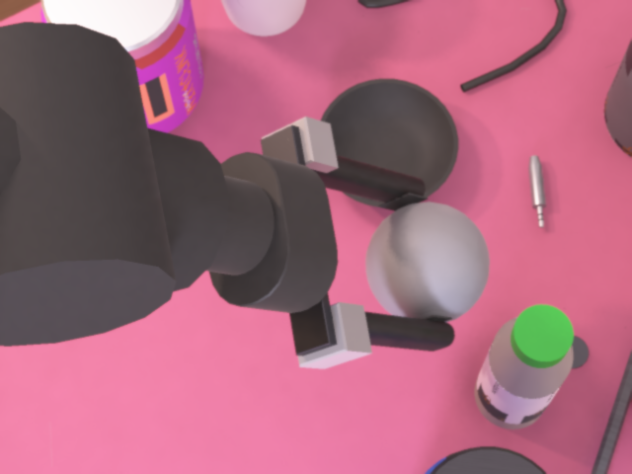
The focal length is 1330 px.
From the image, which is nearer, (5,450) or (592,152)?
(5,450)

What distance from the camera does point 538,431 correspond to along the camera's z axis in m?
0.776

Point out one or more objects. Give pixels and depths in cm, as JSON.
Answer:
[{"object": "bottle", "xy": [525, 366], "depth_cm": 67.9}, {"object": "bowl", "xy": [394, 130], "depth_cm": 84.1}]

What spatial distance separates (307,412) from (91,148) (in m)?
0.339

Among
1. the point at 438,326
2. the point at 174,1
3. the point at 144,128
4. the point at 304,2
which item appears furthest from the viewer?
the point at 304,2

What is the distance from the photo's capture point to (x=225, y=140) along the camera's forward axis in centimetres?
84.4

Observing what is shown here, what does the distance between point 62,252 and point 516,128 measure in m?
0.450

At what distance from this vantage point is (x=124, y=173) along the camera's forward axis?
1.596 feet

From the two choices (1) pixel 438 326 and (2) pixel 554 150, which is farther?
(2) pixel 554 150

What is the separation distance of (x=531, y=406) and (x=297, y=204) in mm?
208

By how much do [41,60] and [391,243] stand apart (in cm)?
25.8

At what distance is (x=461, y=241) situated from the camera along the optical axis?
2.259ft

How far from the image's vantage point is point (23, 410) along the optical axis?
78.3cm

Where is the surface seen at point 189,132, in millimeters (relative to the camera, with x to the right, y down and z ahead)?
(-81, -66, 846)

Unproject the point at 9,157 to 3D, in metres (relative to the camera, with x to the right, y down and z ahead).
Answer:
(-0.108, -0.028, 0.467)

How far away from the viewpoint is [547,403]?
28.98 inches

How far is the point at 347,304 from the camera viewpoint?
0.620m

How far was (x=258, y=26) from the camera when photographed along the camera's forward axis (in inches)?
33.61
